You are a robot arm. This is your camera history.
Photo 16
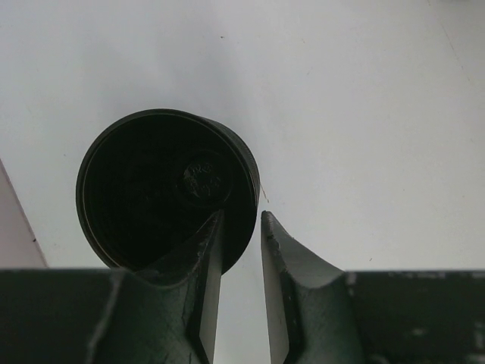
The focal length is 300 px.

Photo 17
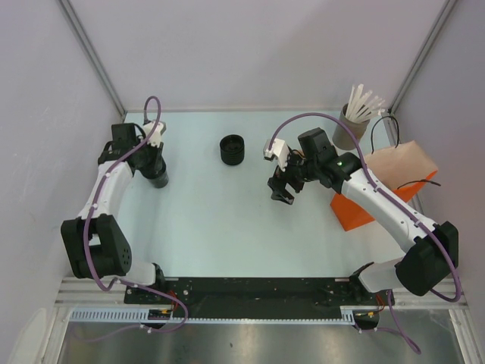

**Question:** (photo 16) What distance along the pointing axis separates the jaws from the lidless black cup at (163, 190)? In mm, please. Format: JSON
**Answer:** {"value_mm": 49}

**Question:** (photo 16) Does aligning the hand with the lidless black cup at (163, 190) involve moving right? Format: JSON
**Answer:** {"value": false}

